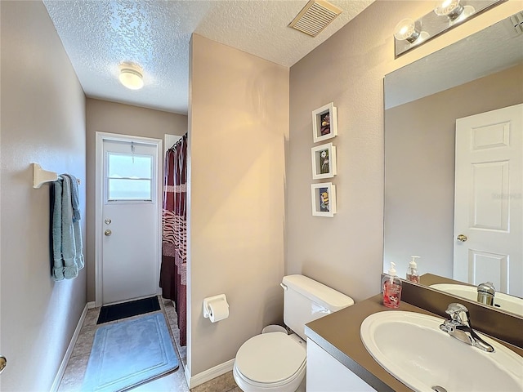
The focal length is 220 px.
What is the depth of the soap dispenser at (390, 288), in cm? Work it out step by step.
Endpoints: (391, 262), (391, 308)
Actual size ≈ 22.4 cm
Size in the image = 308 - 262 = 46 px
Depth = focal length × actual size / size in the image = 220 × 22.4 / 46 = 107.1 cm
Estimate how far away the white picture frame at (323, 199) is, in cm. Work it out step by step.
Endpoints: (323, 182), (323, 216)
Actual size ≈ 23.9 cm
Size in the image = 216 - 182 = 34 px
Depth = focal length × actual size / size in the image = 220 × 23.9 / 34 = 154.6 cm
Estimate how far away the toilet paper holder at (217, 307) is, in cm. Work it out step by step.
Endpoints: (217, 294), (217, 321)
Actual size ≈ 18.8 cm
Size in the image = 321 - 294 = 27 px
Depth = focal length × actual size / size in the image = 220 × 18.8 / 27 = 153.2 cm
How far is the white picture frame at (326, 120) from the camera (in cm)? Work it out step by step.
Endpoints: (324, 105), (325, 140)
Actual size ≈ 23.7 cm
Size in the image = √((325 - 324)² + (140 - 105)²) = 35 px
Depth = focal length × actual size / size in the image = 220 × 23.7 / 35 = 149.0 cm
